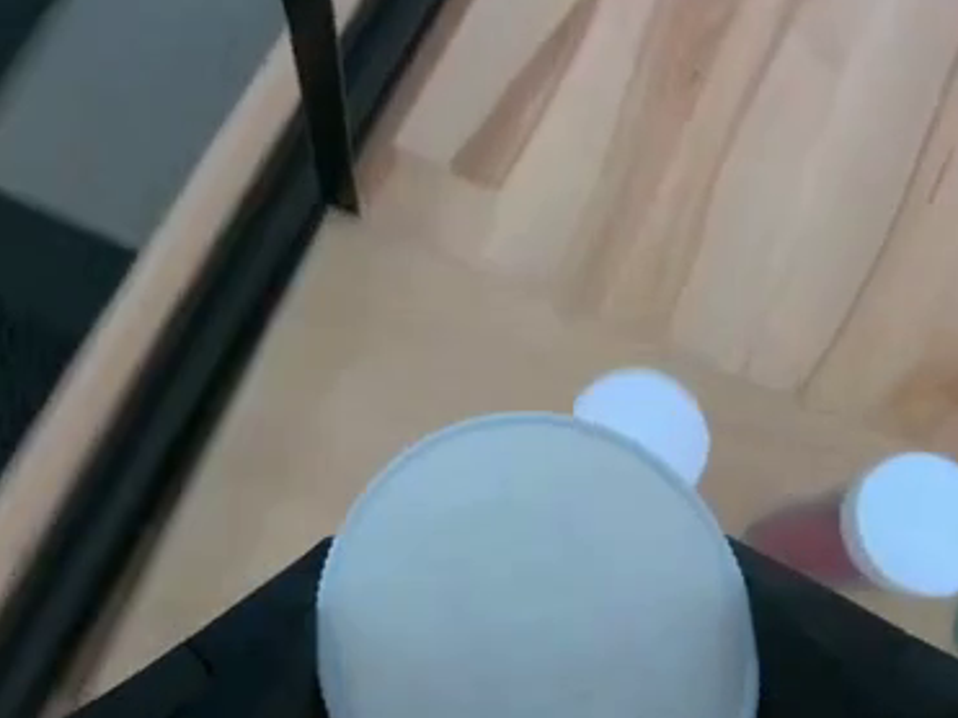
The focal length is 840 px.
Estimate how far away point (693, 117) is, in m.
0.293
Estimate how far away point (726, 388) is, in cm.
22.3
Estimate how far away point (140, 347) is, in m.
0.254
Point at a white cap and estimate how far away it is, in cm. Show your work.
Location: (920, 515)
Edges: (919, 453), (919, 595)
Apparent size = 595 − 453 = 142 px
True size ≈ 2.6 cm
Distance = focal length × true size ÷ apparent size = 840 × 2.6 ÷ 142 = 15.4 cm
